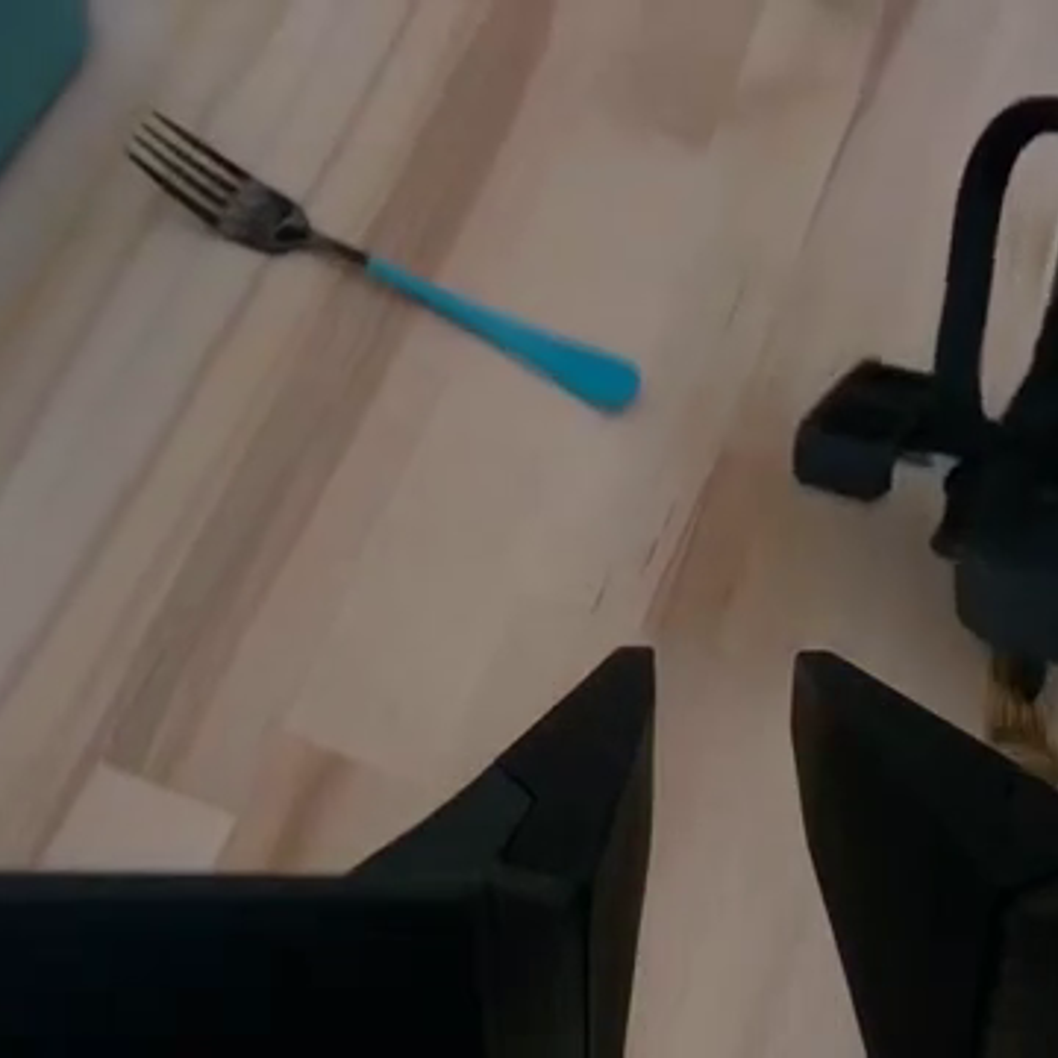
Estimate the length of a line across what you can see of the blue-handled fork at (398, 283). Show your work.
Real size: about 18.2 cm
Opposite edges: (134, 144), (625, 404)
Size in pixels = sqrt((625 - 134)^2 + (404 - 144)^2) = 556 px
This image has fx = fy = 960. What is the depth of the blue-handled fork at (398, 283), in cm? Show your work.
Depth = focal length * real size / size in pixels = 960 * 18.2 / 556 = 31.4 cm
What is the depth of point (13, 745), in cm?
26.1
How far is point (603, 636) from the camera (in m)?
0.30
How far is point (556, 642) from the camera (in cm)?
29.8
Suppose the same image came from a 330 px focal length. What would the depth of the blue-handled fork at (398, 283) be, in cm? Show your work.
Depth = focal length * real size / size in pixels = 330 * 18.2 / 556 = 10.8 cm
